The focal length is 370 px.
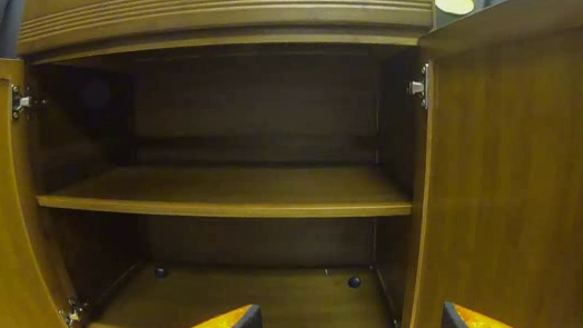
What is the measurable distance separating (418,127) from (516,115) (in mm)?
196

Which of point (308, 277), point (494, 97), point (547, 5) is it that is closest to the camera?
point (547, 5)

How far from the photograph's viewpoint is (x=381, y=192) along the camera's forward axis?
0.470 m

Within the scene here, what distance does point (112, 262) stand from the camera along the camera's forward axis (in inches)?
26.91

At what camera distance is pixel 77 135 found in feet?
1.808

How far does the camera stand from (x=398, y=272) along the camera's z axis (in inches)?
20.96

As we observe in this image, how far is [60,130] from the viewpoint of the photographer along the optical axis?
0.502 meters

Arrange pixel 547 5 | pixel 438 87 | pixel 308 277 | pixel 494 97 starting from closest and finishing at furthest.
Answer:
pixel 547 5
pixel 494 97
pixel 438 87
pixel 308 277

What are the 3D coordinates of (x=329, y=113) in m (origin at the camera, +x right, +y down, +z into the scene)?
(0.077, -0.116, 0.720)

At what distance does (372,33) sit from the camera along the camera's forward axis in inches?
14.44

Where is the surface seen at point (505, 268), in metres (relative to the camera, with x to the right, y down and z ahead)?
(0.154, 0.089, 0.218)

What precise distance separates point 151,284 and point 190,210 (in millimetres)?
446

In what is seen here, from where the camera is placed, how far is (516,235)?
0.207 m

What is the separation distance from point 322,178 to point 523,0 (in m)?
0.435

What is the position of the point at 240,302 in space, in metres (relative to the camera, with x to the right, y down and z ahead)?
(-0.113, 0.322, 0.682)

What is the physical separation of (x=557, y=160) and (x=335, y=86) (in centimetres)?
57.8

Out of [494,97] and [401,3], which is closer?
[494,97]

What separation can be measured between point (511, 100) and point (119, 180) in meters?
0.583

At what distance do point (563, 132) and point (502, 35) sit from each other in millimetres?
103

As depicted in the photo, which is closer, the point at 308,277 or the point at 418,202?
the point at 418,202

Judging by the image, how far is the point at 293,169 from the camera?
0.651 m

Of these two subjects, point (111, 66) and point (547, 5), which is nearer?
point (547, 5)

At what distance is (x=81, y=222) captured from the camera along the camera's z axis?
58.2 centimetres
